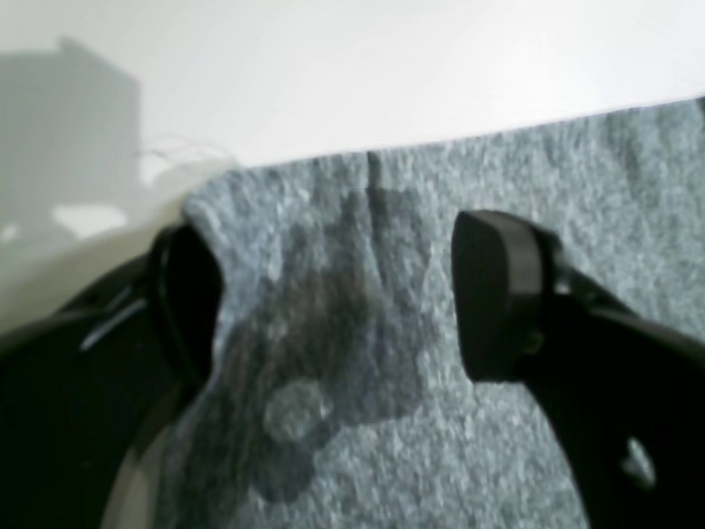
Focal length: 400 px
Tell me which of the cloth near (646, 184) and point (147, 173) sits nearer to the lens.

Point (147, 173)

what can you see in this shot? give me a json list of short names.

["grey heathered cloth", "left black gripper finger", "right black gripper finger", "white surface"]

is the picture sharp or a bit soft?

it's a bit soft and blurry, especially toward the edges.

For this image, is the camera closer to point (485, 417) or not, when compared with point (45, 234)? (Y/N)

N

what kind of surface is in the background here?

it's a plain, white surface.

